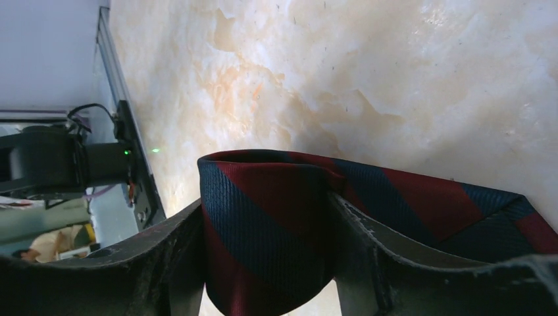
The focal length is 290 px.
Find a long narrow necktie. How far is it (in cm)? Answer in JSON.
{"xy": [266, 187], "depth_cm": 10.9}
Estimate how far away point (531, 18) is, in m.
0.089
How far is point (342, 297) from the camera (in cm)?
12.0
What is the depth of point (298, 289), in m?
0.112
